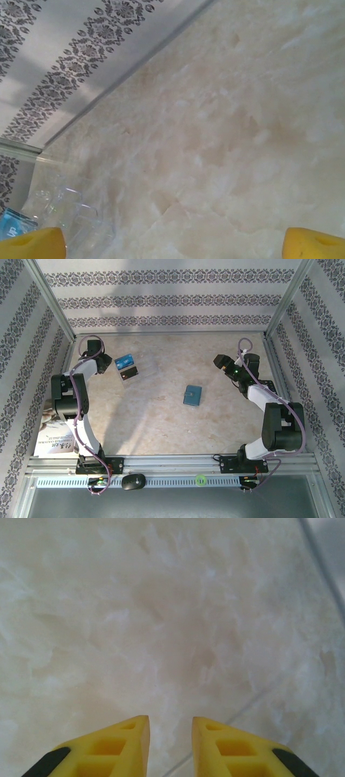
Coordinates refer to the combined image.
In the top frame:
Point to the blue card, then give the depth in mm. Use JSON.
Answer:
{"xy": [12, 223], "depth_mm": 426}

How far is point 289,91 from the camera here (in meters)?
0.248

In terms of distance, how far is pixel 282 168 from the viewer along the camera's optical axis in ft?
0.753

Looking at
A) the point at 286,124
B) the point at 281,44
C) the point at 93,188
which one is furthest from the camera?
the point at 93,188

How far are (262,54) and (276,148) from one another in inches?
4.10

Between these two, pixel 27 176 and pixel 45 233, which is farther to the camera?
pixel 27 176

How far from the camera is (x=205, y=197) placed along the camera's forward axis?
283 millimetres

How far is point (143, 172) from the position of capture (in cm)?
38.2

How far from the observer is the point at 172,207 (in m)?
0.316

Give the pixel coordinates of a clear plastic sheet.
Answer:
(68, 211)

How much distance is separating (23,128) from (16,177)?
0.563 feet

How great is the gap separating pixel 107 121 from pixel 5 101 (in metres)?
0.310

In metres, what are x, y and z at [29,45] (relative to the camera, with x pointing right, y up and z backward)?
(-0.258, 0.151, -0.502)

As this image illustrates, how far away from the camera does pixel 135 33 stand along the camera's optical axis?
0.476m

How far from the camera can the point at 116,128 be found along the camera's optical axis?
1.599 feet

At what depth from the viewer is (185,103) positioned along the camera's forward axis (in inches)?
14.11

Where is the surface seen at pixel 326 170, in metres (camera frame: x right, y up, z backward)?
(0.114, -0.031, -0.203)

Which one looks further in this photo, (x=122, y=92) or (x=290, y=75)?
(x=122, y=92)

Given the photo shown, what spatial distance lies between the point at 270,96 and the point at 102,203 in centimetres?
31.4
